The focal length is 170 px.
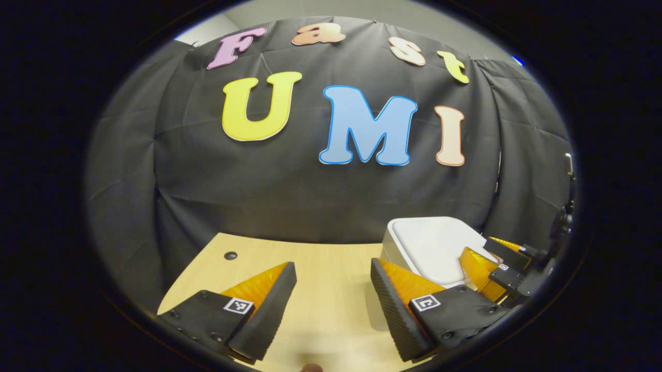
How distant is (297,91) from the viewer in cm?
50.8

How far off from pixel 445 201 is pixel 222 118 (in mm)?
1097

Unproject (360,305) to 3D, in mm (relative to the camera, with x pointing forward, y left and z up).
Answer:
(376, -92, -396)

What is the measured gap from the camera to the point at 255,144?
1.821ft

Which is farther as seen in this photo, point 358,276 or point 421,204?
point 421,204

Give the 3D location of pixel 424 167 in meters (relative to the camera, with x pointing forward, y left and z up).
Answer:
(0.627, -0.409, 0.109)

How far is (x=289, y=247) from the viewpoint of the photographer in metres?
0.653

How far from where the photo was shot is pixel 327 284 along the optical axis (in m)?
0.468

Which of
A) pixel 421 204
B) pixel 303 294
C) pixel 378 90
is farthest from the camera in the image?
pixel 421 204

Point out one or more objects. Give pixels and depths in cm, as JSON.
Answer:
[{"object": "light wooden desk", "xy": [320, 258], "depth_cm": 60.6}]

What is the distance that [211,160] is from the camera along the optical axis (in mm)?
541

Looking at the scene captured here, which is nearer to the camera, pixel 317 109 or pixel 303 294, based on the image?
pixel 303 294

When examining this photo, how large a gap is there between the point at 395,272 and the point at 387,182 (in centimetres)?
56.9

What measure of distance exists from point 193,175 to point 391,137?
2.822 ft

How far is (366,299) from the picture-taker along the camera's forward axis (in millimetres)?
402

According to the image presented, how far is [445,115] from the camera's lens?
554mm

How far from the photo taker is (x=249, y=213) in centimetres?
63.6

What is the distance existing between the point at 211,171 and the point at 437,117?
1.014 metres
